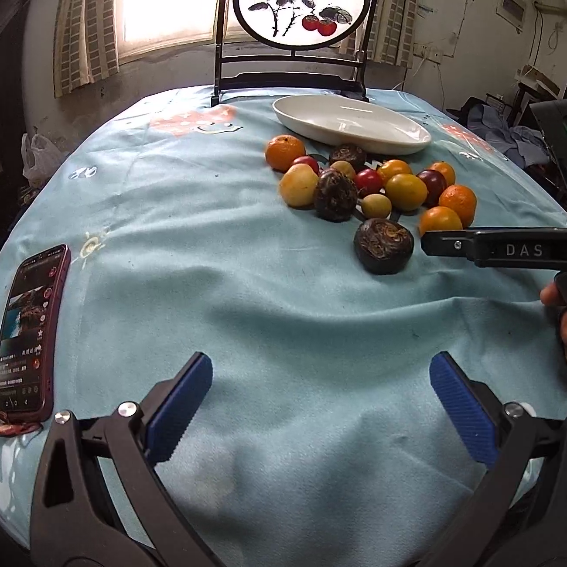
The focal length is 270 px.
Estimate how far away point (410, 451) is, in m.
0.099
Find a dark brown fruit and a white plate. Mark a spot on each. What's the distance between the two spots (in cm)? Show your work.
Dark brown fruit: pixel (384, 244), depth ≈ 18.2 cm
White plate: pixel (328, 119), depth ≈ 41.0 cm
Gap across the image ≈ 25.4 cm
Depth gap = 41.0 - 18.2 = 22.8 cm
Straight-line distance = √(gap across the image² + depth gap²) = √(25.4² + 22.8²) = 34.1 cm
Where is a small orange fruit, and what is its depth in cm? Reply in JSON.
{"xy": [456, 197], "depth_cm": 22.4}
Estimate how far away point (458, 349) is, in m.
0.143
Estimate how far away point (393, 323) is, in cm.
14.6
